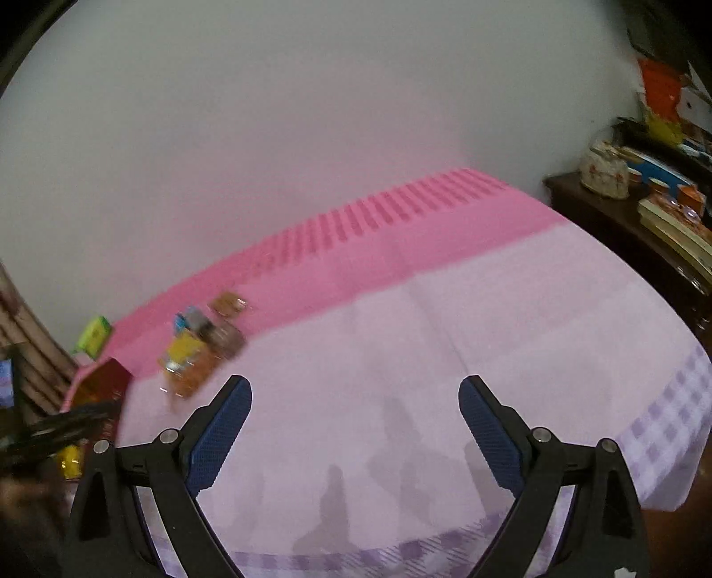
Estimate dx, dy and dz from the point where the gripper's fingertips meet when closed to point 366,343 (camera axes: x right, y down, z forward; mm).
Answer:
(9, 2, 125)

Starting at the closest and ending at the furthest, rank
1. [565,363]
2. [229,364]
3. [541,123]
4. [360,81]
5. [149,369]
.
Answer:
[565,363] < [229,364] < [149,369] < [360,81] < [541,123]

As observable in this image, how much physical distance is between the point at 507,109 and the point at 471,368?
1.892 ft

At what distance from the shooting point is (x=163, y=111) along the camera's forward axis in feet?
1.09

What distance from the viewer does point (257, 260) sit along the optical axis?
1.551 feet

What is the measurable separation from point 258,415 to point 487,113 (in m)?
0.66

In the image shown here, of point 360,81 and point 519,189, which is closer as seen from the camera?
point 360,81

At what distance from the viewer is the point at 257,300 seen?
14.69 inches

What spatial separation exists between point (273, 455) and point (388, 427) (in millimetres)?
99

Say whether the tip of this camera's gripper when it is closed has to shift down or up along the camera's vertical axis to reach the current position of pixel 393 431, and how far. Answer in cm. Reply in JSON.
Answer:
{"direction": "down", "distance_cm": 5.8}

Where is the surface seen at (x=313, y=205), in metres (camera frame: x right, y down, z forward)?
(-0.083, -0.192, 0.519)

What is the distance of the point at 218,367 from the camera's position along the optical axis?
29.4cm

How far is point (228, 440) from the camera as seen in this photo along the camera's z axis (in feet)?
0.27

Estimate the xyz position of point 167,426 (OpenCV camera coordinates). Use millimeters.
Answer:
(-226, 150, 249)

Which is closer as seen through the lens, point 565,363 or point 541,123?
point 565,363

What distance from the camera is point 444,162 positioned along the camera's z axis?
49.4 cm

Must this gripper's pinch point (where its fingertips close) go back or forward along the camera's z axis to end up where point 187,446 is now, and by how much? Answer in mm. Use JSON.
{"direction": "back", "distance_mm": 69}

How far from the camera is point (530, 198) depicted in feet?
1.14

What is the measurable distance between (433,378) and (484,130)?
0.54 meters

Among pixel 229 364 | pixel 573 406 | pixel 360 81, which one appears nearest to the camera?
pixel 573 406

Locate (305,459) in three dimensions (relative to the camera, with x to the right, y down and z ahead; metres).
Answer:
(-0.039, 0.122, 0.186)

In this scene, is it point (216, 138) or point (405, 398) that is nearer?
point (405, 398)

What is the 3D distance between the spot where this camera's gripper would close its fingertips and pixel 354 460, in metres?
0.09

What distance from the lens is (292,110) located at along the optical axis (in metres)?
0.40

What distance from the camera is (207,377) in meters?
0.28

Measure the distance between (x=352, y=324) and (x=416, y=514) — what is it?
0.19 m

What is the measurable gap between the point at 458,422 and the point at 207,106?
592 mm
